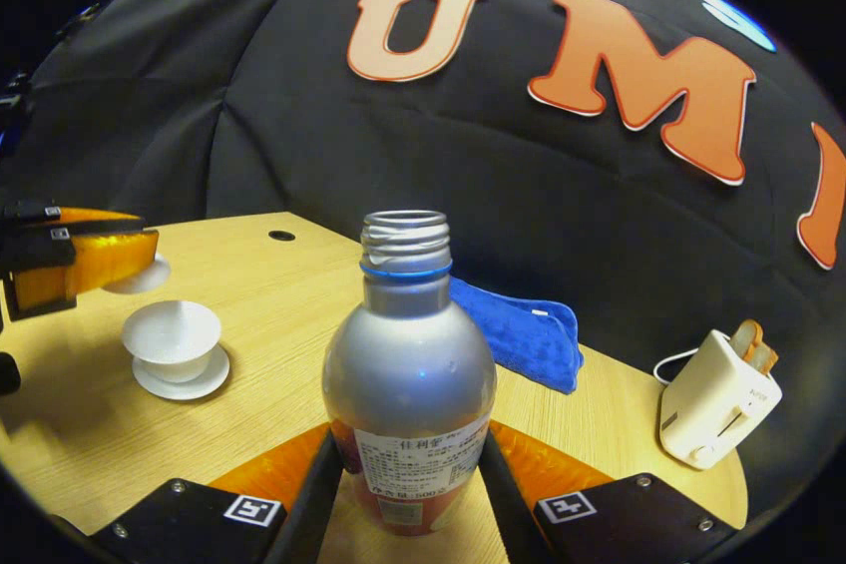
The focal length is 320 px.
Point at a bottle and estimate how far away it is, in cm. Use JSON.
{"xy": [409, 368], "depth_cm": 8.7}
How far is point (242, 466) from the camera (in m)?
0.093
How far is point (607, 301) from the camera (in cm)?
45.0
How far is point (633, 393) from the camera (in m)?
0.381
